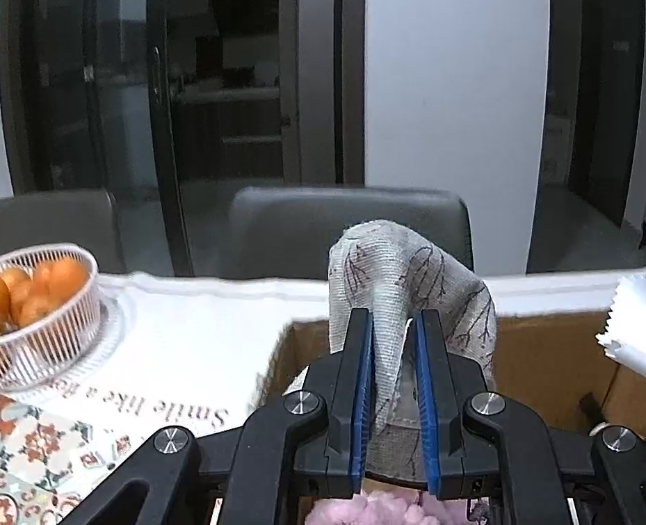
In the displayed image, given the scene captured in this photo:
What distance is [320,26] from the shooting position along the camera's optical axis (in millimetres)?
1277

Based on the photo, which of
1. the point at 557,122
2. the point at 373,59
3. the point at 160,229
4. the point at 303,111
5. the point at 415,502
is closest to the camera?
the point at 415,502

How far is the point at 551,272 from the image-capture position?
1.984 metres

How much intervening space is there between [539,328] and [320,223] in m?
0.422

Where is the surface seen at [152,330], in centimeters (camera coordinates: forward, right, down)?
(50.9, -21.7, 8.9)

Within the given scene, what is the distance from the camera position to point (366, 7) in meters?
1.118

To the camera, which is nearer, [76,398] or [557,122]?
[76,398]

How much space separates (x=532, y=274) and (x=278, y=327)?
1.839 meters

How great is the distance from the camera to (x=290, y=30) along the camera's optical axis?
139.5 cm

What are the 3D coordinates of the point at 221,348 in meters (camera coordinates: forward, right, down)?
(0.477, -0.118, 0.099)

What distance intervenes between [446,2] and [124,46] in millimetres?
1176

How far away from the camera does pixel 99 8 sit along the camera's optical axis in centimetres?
128.8

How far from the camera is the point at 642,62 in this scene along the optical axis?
1854 millimetres

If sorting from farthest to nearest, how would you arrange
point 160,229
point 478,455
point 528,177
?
point 160,229 > point 528,177 > point 478,455

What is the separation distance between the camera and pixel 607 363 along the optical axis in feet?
0.807

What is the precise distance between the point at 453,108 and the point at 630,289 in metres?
1.218

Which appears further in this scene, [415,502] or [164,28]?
[164,28]

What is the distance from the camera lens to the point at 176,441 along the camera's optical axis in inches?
2.82

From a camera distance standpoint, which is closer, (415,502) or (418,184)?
(415,502)

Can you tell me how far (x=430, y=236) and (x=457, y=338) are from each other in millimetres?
482

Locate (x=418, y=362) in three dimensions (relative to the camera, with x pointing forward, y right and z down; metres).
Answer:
(0.103, 0.023, 0.025)

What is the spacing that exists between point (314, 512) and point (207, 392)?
0.233 metres

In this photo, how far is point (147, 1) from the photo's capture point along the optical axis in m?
1.237
